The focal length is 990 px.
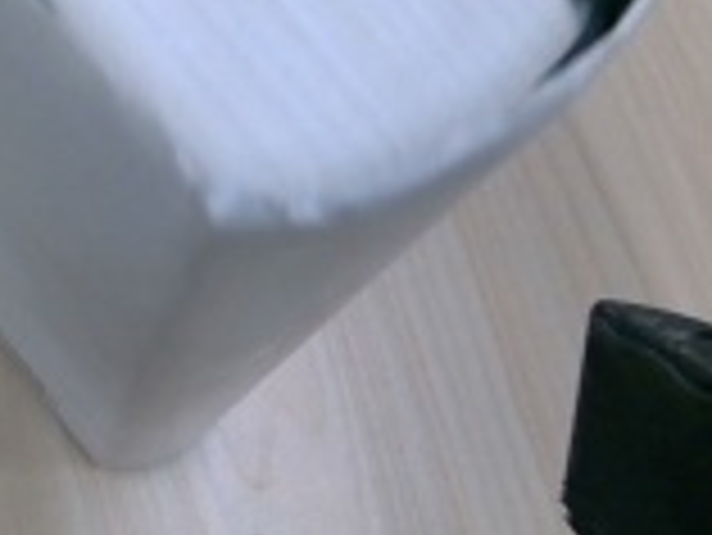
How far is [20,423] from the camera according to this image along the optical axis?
0.255 meters

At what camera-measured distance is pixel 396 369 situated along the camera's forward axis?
0.292 metres

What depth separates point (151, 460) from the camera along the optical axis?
0.820ft

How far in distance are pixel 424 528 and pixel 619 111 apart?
149 millimetres

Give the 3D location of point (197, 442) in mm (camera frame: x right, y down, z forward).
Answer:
(-42, 47, 261)

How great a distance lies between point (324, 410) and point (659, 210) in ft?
0.414

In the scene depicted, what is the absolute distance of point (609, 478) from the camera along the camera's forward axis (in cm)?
9.5

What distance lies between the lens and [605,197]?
330 millimetres

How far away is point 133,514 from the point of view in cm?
25.8

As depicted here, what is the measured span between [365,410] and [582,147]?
112mm

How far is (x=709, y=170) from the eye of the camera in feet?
1.128

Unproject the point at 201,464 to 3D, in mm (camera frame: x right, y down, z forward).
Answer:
(-42, 54, 267)

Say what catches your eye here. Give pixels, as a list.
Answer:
- book (183,6)

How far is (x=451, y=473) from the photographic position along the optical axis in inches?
11.33

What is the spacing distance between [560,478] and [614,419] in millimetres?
211
